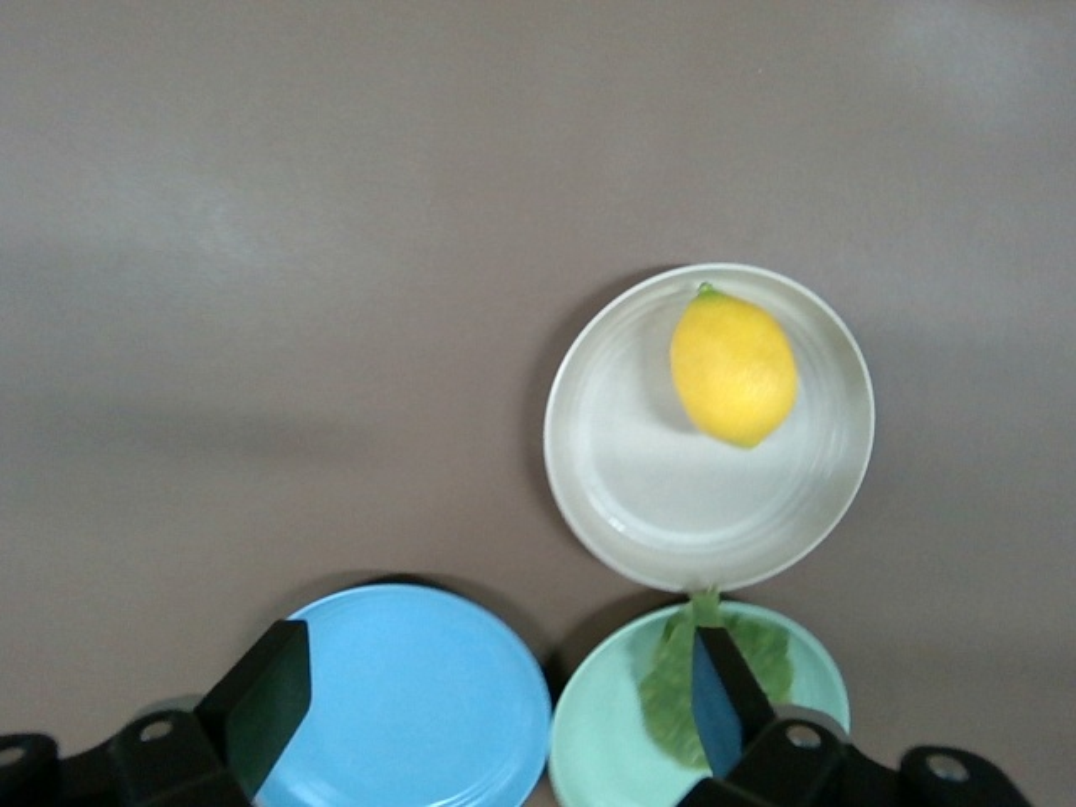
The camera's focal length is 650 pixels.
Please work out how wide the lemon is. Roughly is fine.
about 3 in
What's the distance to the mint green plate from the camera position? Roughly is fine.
about 17 in
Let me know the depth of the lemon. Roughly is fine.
about 13 in
